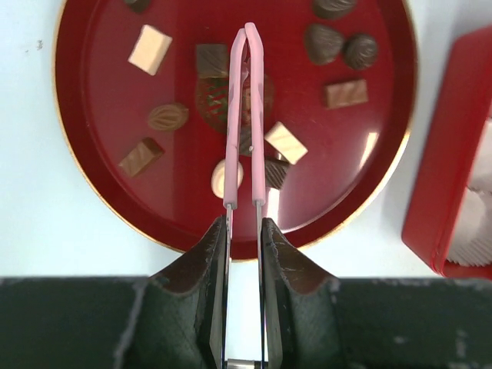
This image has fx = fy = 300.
For alignment with the red tray at (106, 96), is a rightward move of the end effector required?
A) Yes B) No
B)
how far sideways is the dark brown chocolate at (361, 49) from the tool tip
A) right by 94 mm B) left by 94 mm
A)
fingertips to the dark brown chocolate at (361, 49), forward component along the gripper's pointing direction only?
A) 158 mm B) 89 mm C) 50 mm
A)
How far must the end effector move forward until its tips are level with the red tray at (106, 96)?
A) 258 mm B) 158 mm
B)
